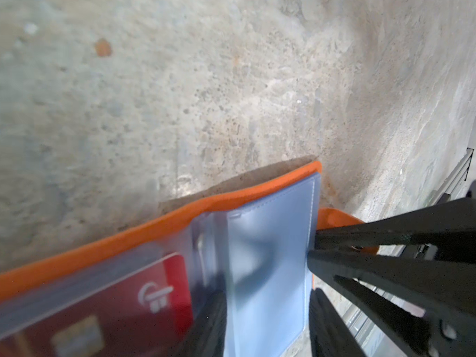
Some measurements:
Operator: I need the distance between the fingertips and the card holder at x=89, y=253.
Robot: 6.4 cm
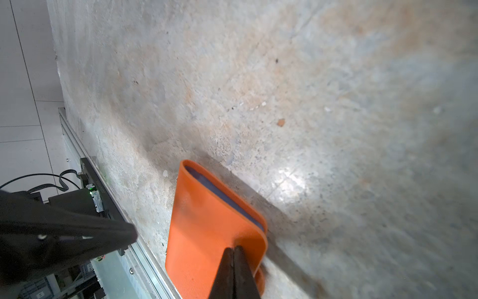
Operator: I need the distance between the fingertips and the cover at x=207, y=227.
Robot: 2.2 cm
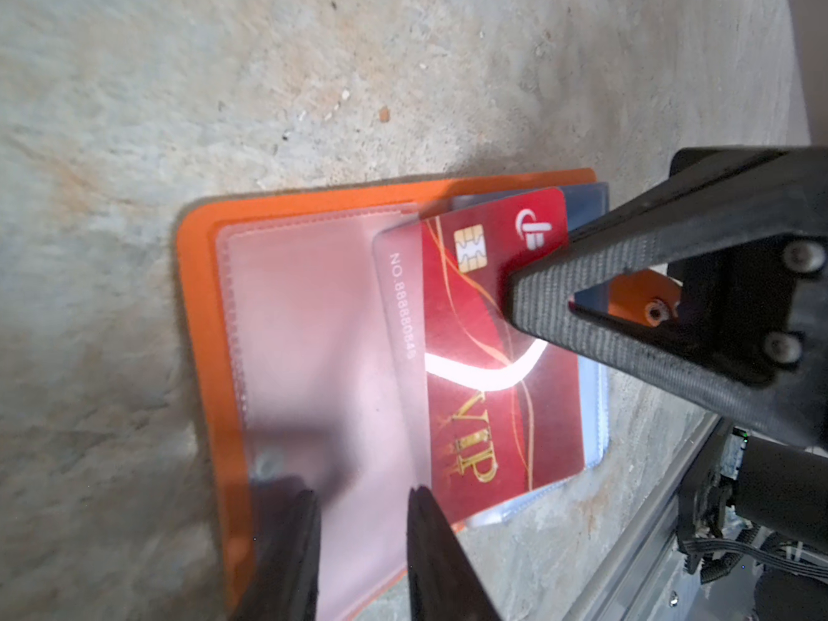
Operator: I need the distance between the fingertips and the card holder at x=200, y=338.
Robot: 5.1 cm
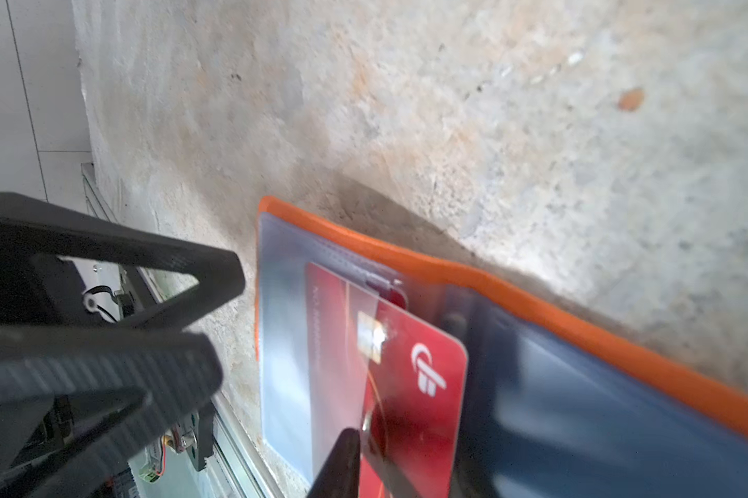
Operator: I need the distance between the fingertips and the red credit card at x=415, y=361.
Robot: 3.3 cm
